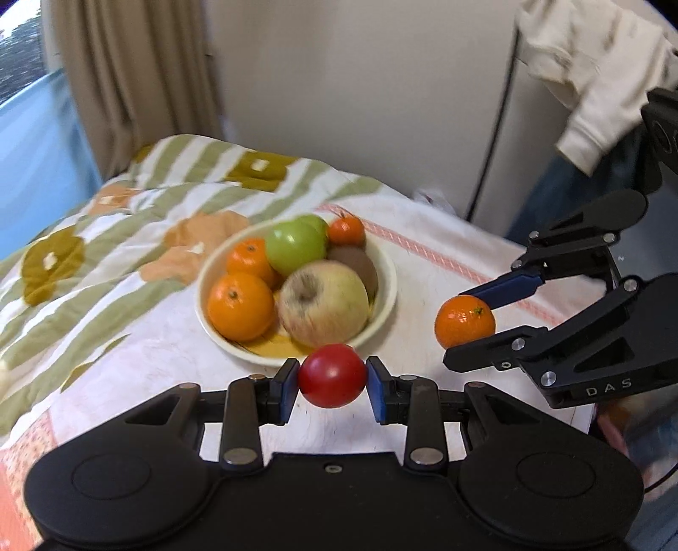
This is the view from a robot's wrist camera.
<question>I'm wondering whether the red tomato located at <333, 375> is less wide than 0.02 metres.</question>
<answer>No</answer>
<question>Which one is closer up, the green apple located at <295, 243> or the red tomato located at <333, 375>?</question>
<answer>The red tomato</answer>
